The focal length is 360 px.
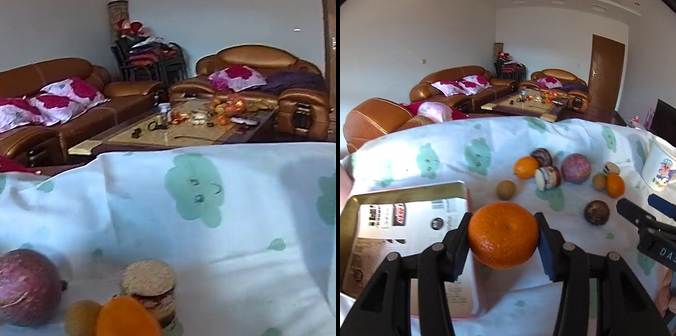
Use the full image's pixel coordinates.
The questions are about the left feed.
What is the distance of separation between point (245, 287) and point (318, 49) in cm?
418.0

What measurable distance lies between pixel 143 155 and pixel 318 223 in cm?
14.9

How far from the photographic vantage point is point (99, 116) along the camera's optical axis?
105.59 inches

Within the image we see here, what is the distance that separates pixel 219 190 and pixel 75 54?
384.6 centimetres

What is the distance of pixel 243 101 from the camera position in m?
2.072

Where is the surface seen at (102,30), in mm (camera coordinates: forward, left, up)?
(4174, 738, 1770)

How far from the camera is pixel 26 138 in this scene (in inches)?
79.70

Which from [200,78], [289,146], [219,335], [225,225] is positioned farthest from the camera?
[200,78]

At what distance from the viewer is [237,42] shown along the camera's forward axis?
13.140 feet

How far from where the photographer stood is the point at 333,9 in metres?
3.512

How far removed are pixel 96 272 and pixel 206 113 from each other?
6.227 feet

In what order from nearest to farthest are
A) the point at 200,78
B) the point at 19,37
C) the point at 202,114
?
the point at 202,114 < the point at 19,37 < the point at 200,78

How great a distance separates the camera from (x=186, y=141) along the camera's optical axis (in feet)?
5.314

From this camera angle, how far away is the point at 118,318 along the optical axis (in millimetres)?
164

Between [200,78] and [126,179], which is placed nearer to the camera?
[126,179]

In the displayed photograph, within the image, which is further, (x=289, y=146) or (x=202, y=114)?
(x=202, y=114)

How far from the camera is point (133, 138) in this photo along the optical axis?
1.718 metres

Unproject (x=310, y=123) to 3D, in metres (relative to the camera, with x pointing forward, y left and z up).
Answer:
(3.014, -1.281, 0.463)

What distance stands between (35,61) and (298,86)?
8.211 ft

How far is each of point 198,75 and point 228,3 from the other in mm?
1044

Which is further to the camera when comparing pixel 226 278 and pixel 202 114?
pixel 202 114

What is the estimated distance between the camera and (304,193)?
10.50 inches

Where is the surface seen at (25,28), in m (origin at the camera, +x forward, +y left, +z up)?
(3.094, 1.286, 1.454)
